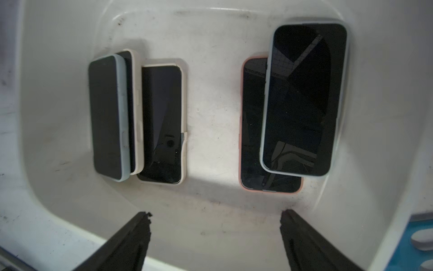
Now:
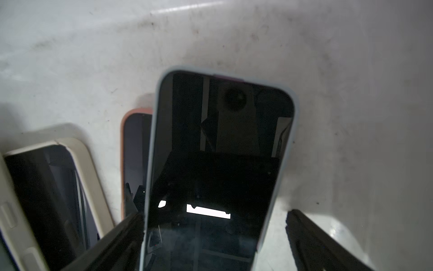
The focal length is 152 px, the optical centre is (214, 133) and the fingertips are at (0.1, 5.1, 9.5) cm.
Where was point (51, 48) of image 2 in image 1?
[185, 16]
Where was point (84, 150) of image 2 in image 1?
[185, 76]
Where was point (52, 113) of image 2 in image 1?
[171, 51]
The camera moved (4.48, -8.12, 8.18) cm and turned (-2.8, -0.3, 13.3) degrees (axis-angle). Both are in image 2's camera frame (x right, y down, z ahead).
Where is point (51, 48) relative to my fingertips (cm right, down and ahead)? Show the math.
Same point in image 1: (185, 16)
Lens distortion: small
Without the rotation = (185, 16) rotated by (2.8, 0.3, -13.3) degrees = (157, 14)
Disparity in x = 157 - 51 = 106 px
Pixels from centre = 157 - 214 = -57 px
Depth = (focal length * move right - pixels from centre * move ahead) / disparity = (152 * 4.48 - (-57) * 8.18) / 106 = (680.96 - (-466.26)) / 106 = 1147.22 / 106 = 10.8 cm
Right of the camera: about -11.7 cm
Down from the camera: about -5.6 cm
Offset = (right, down, depth) - fingertips = (-11.7, -5.6, 10.8) - (0.1, 5.1, 9.5) = (-11.8, -10.7, 1.3) cm
Between the fingers? no
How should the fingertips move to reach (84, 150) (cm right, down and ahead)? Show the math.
Same point in image 1: (185, 76)
Lens distortion: small
Without the rotation = (185, 76) rotated by (2.8, 0.3, -13.3) degrees = (172, 76)
Disparity in x = 172 - 84 = 88 px
Pixels from centre = 172 - 214 = -42 px
Depth = (focal length * move right - pixels from centre * move ahead) / disparity = (152 * 4.48 - (-42) * 8.18) / 88 = (680.96 - (-343.56)) / 88 = 1024.52 / 88 = 11.6 cm
Right of the camera = (x - centre x) * depth / focal length = (84 - 214) * 11.6 / 152 = -9.9 cm
Down from the camera = (y - centre y) * depth / focal length = (150 - 133) * 11.6 / 152 = 1.3 cm
Offset = (right, down, depth) - fingertips = (-9.9, 1.3, 11.6) - (0.1, 5.1, 9.5) = (-10.0, -3.8, 2.1) cm
Between the fingers? no
